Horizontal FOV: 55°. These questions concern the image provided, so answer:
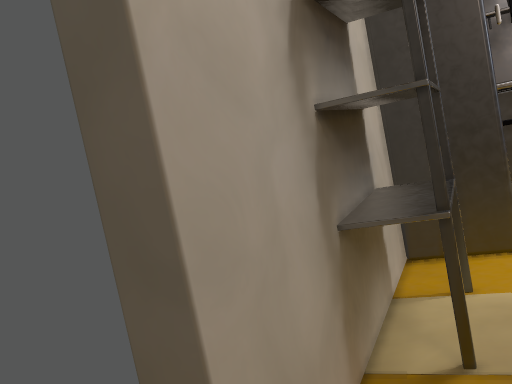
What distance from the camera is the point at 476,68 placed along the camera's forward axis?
2.52 m

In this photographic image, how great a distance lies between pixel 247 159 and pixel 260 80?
242mm

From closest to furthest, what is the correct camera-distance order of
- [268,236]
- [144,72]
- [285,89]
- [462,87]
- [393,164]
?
[144,72] < [268,236] < [285,89] < [462,87] < [393,164]

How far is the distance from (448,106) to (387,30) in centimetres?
53.0

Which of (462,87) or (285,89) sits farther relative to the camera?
(462,87)

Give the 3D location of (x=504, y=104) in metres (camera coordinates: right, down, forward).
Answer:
(1.796, -0.632, 3.523)

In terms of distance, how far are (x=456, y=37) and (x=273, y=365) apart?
7.110 feet

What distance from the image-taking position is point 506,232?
2593 millimetres

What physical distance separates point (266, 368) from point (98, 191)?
48.4 centimetres

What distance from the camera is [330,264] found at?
1.48 meters

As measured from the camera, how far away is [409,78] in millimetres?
2658

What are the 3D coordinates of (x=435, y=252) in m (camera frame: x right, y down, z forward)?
(1.014, 0.342, 2.752)

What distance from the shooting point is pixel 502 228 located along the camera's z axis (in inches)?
102.28

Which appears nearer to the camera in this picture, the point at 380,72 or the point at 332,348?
the point at 332,348

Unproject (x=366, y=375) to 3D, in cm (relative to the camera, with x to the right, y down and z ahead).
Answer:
(37.1, 61.7, 163.9)

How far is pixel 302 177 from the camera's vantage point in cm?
135.6

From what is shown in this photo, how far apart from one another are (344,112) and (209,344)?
4.412ft

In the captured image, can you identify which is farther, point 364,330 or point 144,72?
point 364,330

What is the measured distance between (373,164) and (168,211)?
1733mm

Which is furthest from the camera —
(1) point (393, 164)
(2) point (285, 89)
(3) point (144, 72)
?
(1) point (393, 164)

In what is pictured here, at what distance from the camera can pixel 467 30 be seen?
2512mm

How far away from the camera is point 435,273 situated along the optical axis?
252.9 centimetres

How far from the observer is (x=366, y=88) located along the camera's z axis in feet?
8.10
